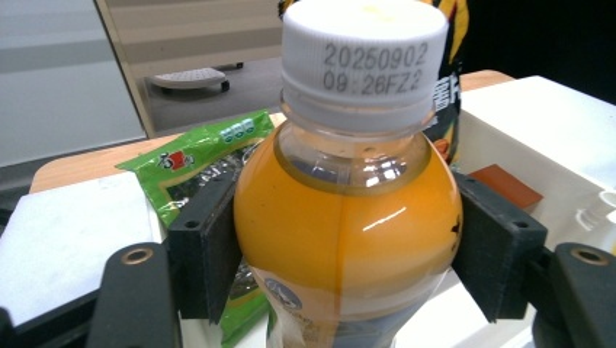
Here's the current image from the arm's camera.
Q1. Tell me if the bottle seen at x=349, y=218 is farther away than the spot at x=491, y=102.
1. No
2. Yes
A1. 1. No

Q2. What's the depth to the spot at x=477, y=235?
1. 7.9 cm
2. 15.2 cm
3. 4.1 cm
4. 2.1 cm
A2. 1. 7.9 cm

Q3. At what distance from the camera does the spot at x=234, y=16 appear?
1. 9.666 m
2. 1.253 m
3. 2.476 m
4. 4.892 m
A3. 2. 1.253 m

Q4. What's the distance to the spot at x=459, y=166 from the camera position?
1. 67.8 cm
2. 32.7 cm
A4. 2. 32.7 cm

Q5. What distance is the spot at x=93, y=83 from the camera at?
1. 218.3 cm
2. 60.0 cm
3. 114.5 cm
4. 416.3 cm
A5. 3. 114.5 cm

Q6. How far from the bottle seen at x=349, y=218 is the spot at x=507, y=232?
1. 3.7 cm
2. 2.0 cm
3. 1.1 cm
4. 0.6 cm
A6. 1. 3.7 cm

